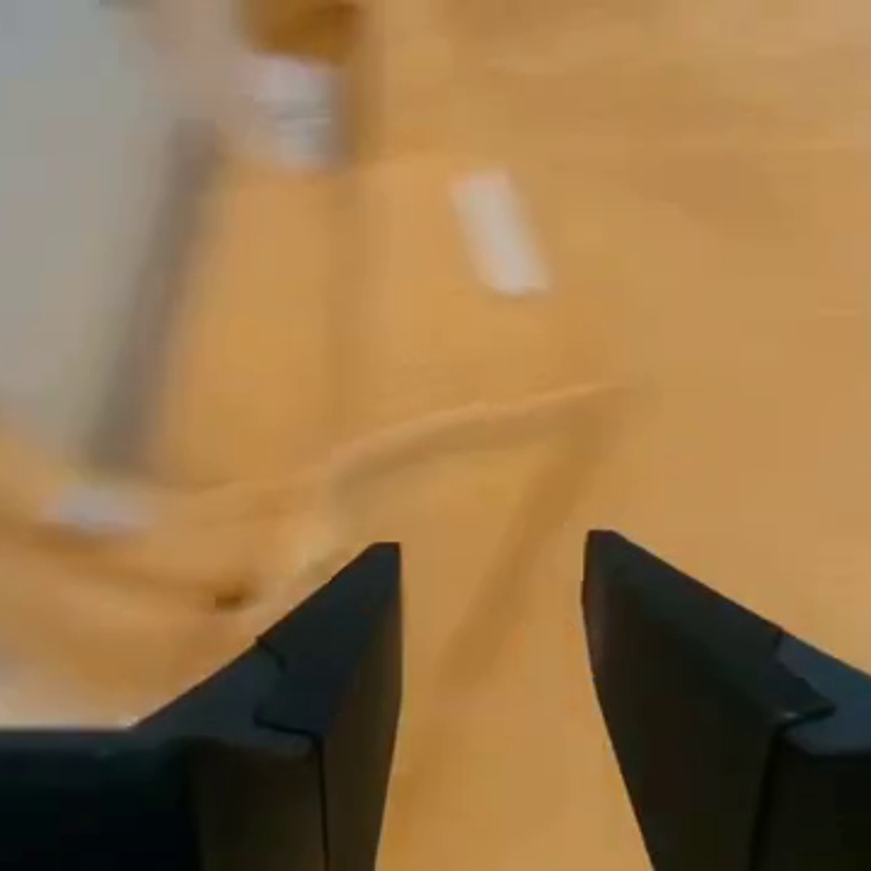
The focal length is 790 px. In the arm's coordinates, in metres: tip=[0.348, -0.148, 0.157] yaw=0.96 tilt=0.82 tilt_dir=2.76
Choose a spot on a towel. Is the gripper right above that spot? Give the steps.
Towel: at (652, 318)
Spot straight below the gripper: (568, 713)
Offset right in the image: about 0.043 m
Offset up in the image: about 0.142 m
Image right, in the arm's axes = (cos(yaw), sin(yaw)) = (cos(0.96), sin(0.96)) = (0.574, 0.819)
Image up, in the arm's axes = (-sin(yaw), cos(yaw)) = (-0.819, 0.574)
Move = offset right * image right + offset up * image up = 0.043 * (0.574, 0.819) + 0.142 * (-0.819, 0.574) = (-0.092, 0.117) m
New position = tip + move = (0.348, -0.148) + (-0.092, 0.117) = (0.256, -0.031) m
Distance to move = sqrt((-0.092)^2 + 0.117^2) = 0.149 m
Lined up (within 0.02 m)? 0.149 >= 0.02, so no
